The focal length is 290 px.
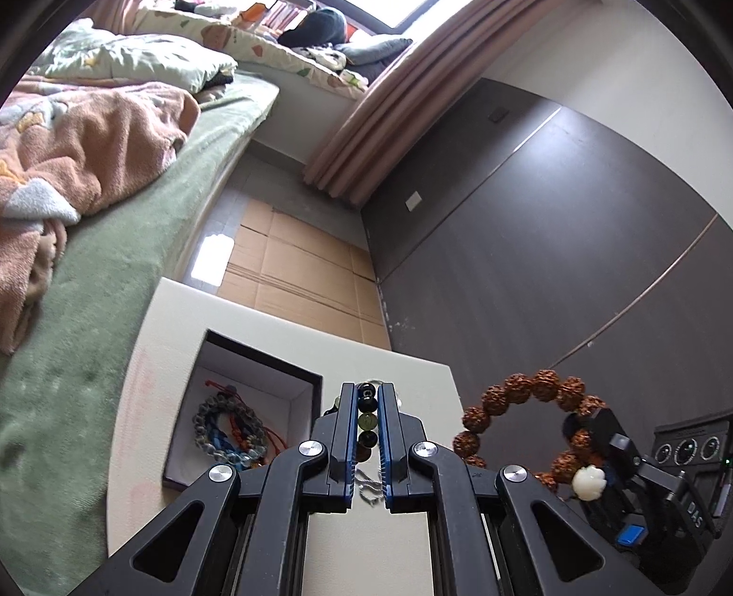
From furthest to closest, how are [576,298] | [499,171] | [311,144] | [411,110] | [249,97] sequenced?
1. [311,144]
2. [411,110]
3. [499,171]
4. [249,97]
5. [576,298]

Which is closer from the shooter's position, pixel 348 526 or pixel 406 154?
pixel 348 526

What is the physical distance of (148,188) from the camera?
0.963 feet

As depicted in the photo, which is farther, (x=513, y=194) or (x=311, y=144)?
(x=311, y=144)

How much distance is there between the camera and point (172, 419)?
0.579 ft

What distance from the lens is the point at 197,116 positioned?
1.354 ft

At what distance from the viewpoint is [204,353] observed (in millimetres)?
205

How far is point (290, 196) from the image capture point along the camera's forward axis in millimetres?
1418

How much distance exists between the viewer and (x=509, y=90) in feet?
3.340

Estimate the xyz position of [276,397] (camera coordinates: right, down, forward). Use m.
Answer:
(-0.084, 0.092, 0.251)

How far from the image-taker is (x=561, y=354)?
603mm

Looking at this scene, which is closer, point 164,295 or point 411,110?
point 164,295

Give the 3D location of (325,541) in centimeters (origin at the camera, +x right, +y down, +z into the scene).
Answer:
(-3.5, 20.5, 18.2)

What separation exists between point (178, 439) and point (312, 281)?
3.143 feet

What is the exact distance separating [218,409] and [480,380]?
0.740 metres

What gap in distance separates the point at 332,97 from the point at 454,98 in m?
0.651

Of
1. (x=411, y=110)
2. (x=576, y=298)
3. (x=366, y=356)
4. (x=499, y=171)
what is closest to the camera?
(x=366, y=356)

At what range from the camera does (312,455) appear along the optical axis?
0.072 meters

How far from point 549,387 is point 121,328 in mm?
324

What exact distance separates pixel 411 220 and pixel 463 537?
1.363m

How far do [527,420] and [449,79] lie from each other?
61.02 inches

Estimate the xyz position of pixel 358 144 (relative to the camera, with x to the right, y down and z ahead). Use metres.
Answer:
(-0.043, -0.811, 1.396)

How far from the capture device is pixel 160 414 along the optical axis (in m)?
0.172
